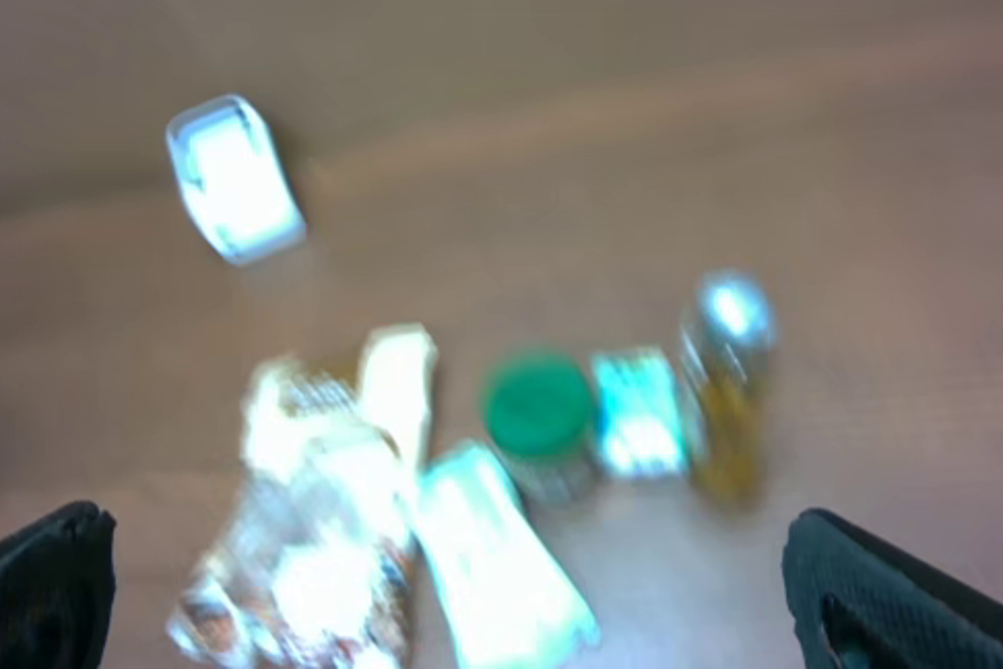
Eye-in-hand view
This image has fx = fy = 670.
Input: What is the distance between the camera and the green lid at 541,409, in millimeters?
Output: Approximately 385 millimeters.
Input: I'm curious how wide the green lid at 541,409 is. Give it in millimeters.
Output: Approximately 62 millimeters.
